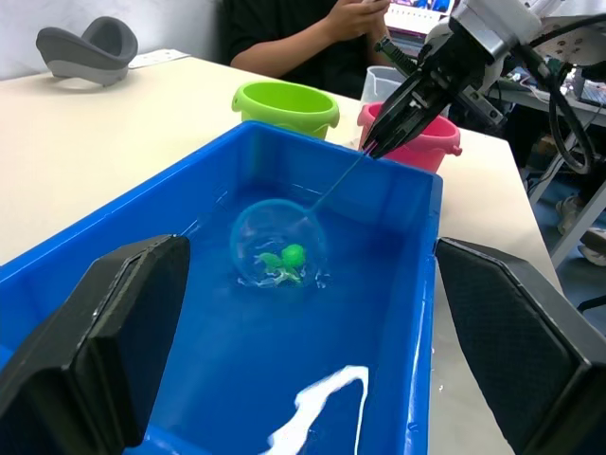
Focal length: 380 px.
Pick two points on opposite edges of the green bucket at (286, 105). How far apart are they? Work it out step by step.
Physical span ≈ 11.4 cm
Edge pixels: (236, 94), (339, 118)
Apparent span = √((339 - 236)² + (118 - 94)²) = 106 px
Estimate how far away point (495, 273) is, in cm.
7.1
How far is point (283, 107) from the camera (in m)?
0.48
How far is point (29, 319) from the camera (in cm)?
18.8
